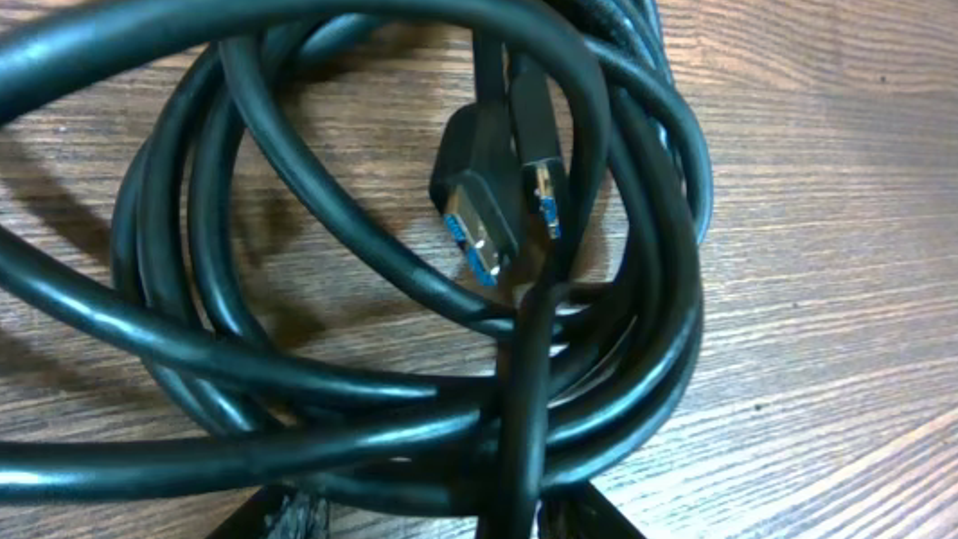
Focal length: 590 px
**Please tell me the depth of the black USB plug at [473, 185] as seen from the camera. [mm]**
96 millimetres.

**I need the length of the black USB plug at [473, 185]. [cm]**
3.2 centimetres.

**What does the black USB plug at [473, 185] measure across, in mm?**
16 millimetres.

